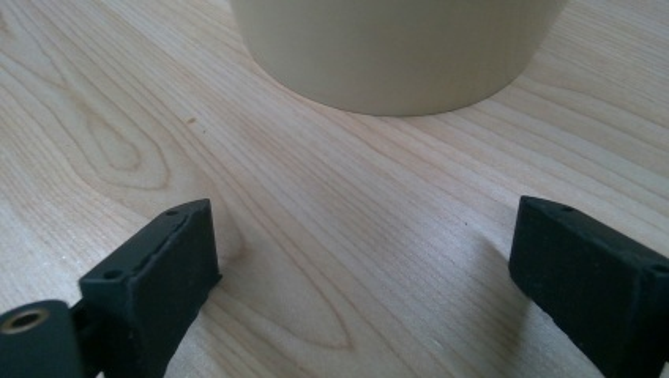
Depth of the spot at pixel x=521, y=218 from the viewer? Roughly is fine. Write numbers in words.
Eighty-three millimetres
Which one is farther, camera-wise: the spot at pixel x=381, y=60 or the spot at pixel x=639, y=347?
The spot at pixel x=381, y=60
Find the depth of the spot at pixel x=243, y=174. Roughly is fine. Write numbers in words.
One hundred fifteen millimetres
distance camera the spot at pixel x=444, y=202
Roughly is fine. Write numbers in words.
One hundred ten millimetres
